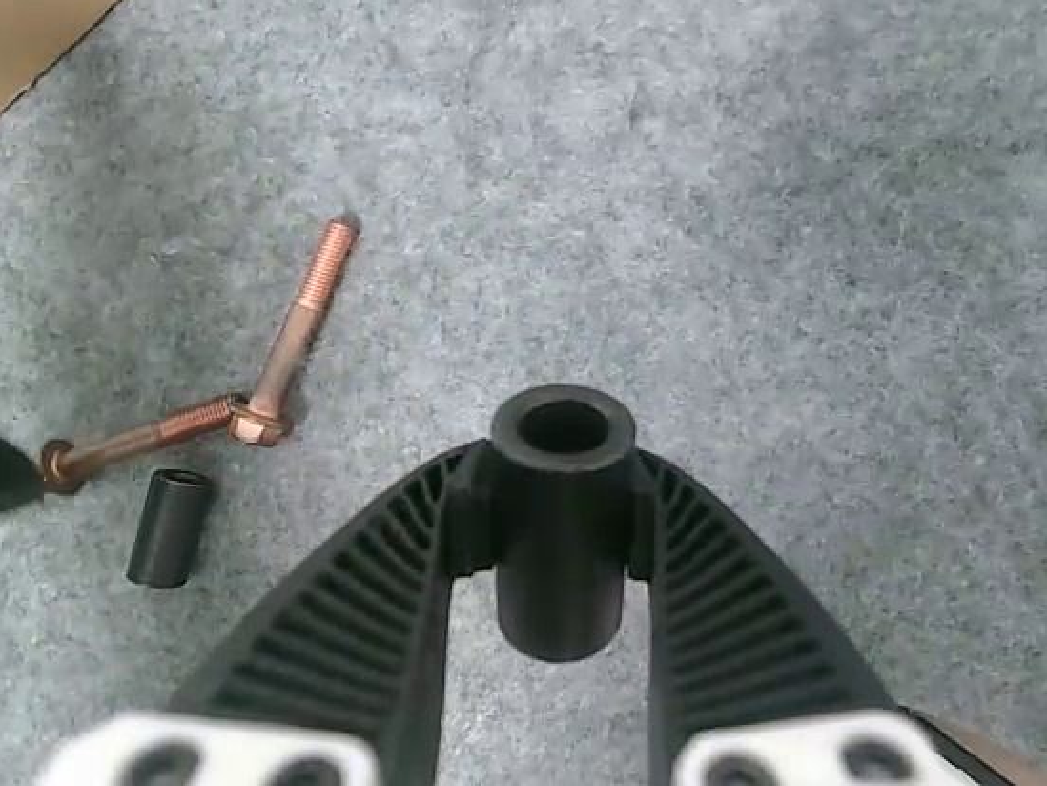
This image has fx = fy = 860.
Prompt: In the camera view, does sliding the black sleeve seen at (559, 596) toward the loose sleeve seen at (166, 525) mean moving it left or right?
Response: Left.

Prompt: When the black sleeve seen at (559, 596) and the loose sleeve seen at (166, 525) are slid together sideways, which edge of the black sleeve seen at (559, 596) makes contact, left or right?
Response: Left.

